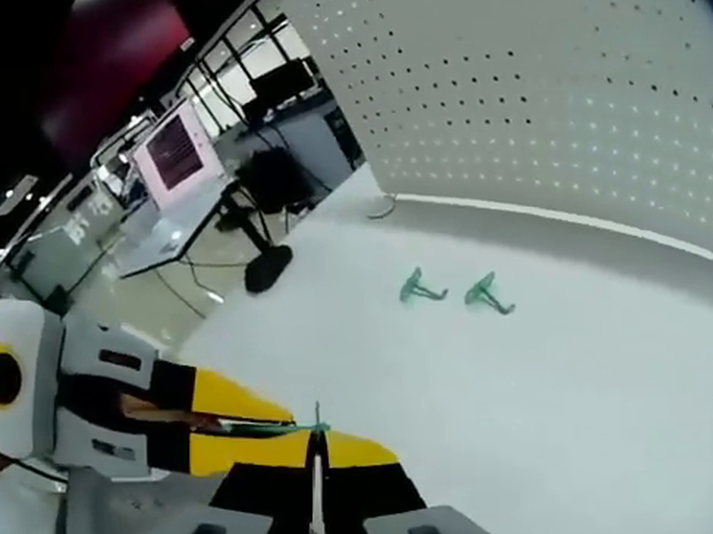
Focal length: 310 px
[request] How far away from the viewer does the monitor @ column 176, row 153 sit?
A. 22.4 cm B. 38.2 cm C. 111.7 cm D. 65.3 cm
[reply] D. 65.3 cm
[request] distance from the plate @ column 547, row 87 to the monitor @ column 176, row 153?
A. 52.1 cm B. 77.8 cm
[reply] B. 77.8 cm
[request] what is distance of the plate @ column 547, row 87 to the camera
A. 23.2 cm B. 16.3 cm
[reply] A. 23.2 cm
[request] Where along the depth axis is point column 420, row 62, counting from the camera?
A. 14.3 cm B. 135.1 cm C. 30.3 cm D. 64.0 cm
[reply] C. 30.3 cm
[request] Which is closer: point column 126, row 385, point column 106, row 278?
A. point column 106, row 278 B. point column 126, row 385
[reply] B. point column 126, row 385
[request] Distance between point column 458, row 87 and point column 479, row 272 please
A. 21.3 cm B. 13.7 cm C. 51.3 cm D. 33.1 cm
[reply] A. 21.3 cm
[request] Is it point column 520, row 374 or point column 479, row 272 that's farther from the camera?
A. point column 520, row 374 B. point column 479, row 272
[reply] B. point column 479, row 272
